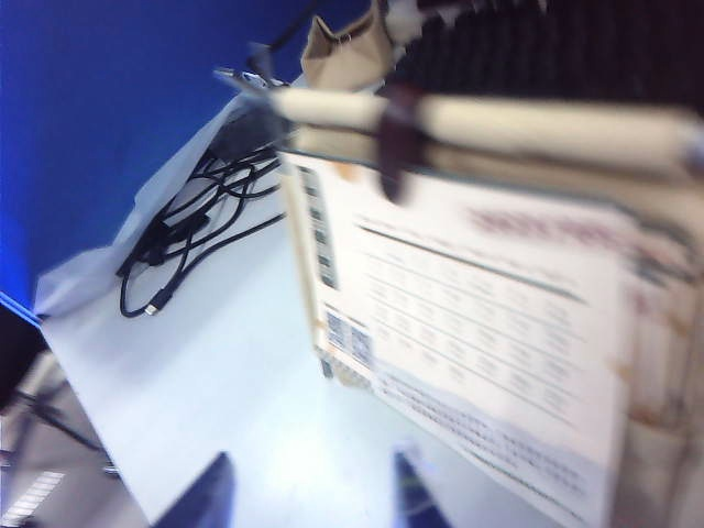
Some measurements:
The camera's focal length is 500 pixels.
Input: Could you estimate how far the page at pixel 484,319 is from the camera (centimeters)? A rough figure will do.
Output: 16
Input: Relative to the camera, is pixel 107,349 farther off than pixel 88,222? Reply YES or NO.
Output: NO.
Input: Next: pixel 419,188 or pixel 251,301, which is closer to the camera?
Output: pixel 419,188
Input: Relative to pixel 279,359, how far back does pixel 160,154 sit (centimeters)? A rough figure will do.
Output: 25
